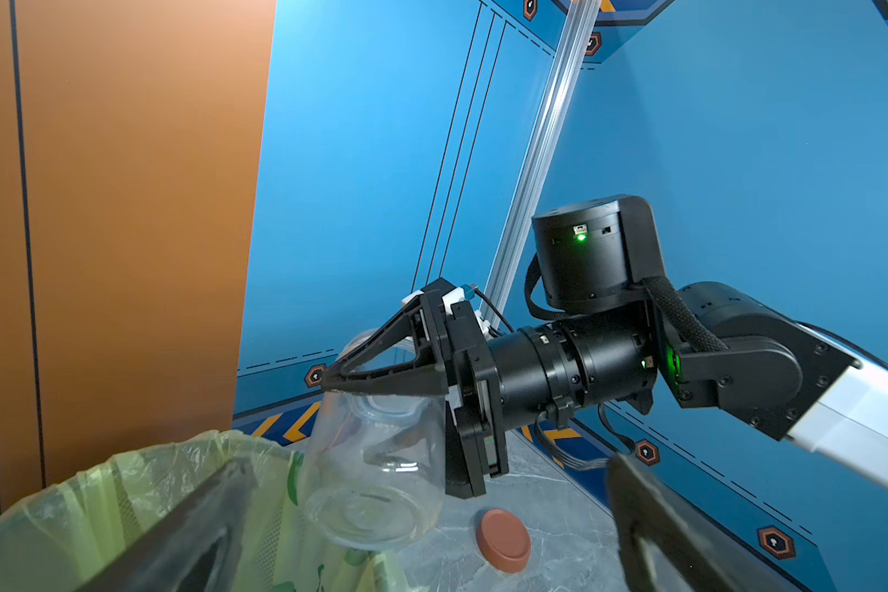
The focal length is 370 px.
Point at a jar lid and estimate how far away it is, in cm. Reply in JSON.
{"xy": [504, 542], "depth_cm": 55.5}
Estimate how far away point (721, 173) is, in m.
0.617
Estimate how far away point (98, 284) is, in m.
0.400
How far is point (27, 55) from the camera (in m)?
0.310
